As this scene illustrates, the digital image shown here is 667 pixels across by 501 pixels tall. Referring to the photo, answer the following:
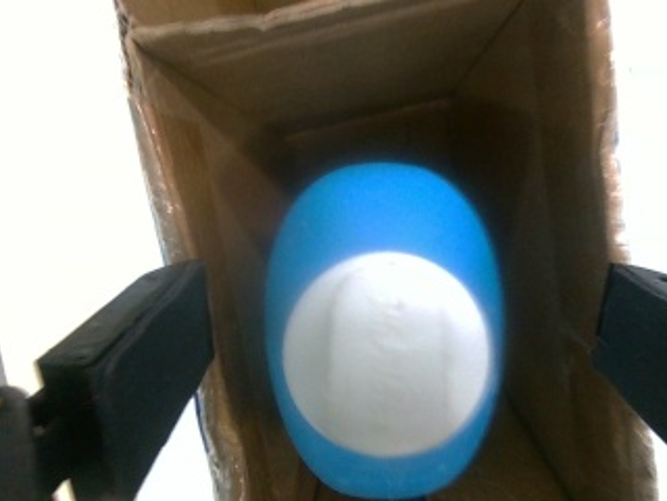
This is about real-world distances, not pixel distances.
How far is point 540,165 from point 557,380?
6.3cm

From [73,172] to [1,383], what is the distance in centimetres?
101.7

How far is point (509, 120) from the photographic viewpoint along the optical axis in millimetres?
141

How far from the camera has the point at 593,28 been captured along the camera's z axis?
0.293ft

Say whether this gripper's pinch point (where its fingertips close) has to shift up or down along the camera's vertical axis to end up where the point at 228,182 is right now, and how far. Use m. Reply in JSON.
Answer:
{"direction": "up", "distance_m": 0.028}

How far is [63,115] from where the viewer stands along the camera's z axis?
290mm

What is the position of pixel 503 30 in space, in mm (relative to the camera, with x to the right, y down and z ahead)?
(53, -68, 137)

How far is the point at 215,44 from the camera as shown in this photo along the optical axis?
0.103 meters

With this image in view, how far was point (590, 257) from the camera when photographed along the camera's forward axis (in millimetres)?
101

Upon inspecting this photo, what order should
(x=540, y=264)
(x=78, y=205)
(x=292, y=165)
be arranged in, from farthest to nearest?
(x=78, y=205) > (x=292, y=165) > (x=540, y=264)

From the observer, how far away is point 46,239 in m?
0.301

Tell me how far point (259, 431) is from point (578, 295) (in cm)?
9.0

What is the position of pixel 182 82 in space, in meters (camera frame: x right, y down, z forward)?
(-0.038, -0.043, 0.118)

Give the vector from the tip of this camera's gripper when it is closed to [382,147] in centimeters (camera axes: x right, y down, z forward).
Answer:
(1.2, -6.5, 14.0)

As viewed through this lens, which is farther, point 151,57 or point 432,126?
point 432,126

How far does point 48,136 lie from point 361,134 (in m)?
0.199

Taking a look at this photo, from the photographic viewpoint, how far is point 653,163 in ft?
0.793

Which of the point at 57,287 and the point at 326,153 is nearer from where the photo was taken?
the point at 326,153

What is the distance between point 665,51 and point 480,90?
150 millimetres

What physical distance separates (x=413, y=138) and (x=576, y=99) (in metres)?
0.156

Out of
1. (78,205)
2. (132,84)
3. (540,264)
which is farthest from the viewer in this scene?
(78,205)

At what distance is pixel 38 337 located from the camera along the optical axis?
0.308 m

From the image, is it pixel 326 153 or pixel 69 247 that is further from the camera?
pixel 69 247

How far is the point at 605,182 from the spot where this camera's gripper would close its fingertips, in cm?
5.1

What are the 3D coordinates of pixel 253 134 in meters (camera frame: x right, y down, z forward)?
(-0.031, -0.045, 0.179)

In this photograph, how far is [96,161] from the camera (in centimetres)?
28.7

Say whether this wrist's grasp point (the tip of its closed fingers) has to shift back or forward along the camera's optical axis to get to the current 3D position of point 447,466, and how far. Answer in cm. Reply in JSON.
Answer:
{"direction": "back", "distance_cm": 2.1}
